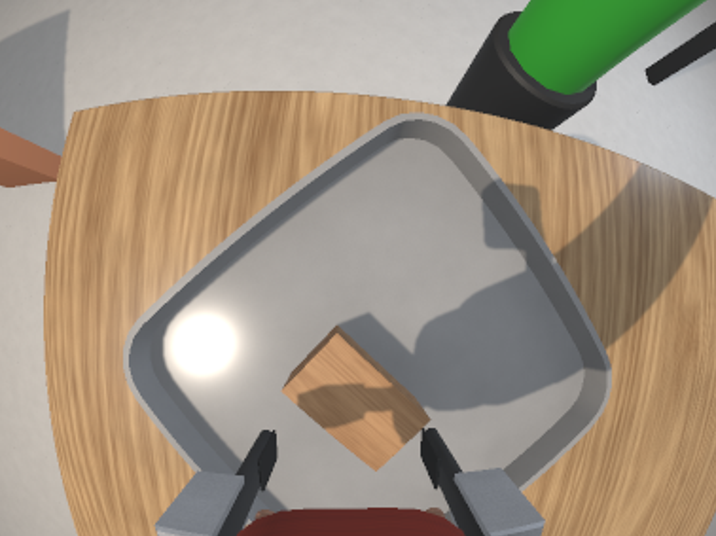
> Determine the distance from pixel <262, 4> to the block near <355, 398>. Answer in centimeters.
145.2 centimeters
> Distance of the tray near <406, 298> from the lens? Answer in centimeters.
20.3 centimeters
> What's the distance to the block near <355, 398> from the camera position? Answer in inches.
6.3 inches
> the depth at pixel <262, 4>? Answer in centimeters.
107.3 centimeters
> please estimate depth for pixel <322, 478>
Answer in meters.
0.194 meters
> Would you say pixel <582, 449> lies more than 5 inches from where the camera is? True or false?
true
